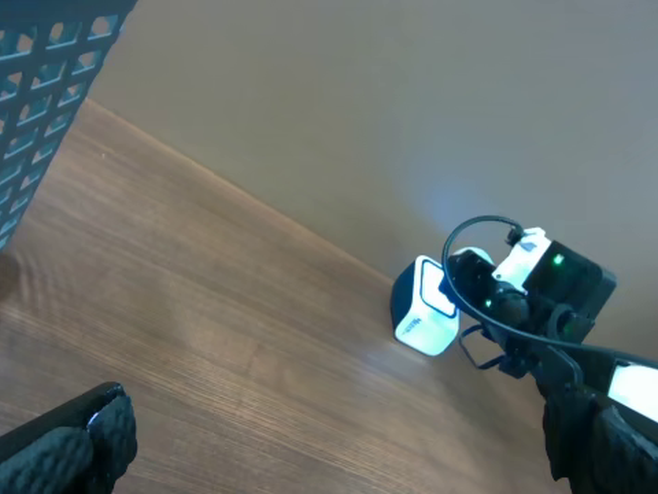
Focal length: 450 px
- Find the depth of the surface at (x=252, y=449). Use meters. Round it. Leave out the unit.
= 0.38
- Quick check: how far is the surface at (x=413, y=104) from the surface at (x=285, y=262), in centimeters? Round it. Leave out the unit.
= 28
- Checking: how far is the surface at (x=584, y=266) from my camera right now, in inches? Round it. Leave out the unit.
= 16
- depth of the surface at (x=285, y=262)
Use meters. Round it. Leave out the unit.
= 0.61
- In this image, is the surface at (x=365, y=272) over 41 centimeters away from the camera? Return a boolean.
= true
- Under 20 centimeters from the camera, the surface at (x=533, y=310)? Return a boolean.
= false
